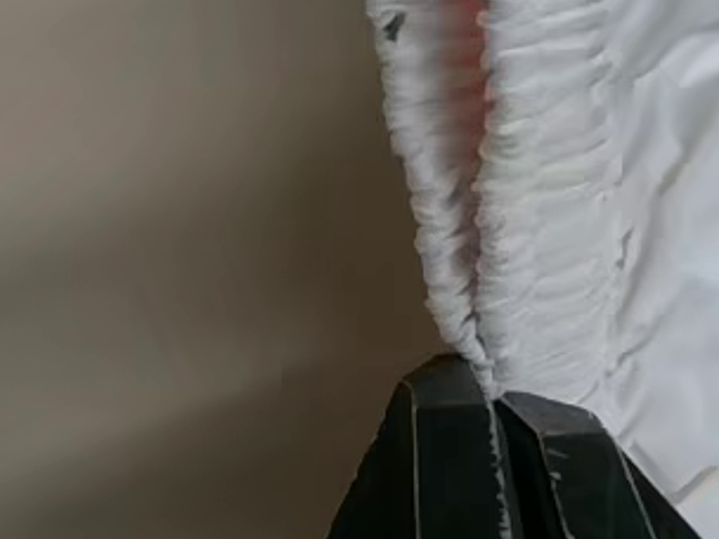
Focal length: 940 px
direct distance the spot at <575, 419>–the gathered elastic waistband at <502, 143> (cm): 2.5
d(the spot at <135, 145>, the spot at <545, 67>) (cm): 5.7
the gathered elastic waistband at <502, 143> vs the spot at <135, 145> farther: spot at <135, 145>
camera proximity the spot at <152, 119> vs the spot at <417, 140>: spot at <417, 140>
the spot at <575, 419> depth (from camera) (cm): 7.9
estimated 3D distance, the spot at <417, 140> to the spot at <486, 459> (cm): 2.8
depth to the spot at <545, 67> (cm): 8.1
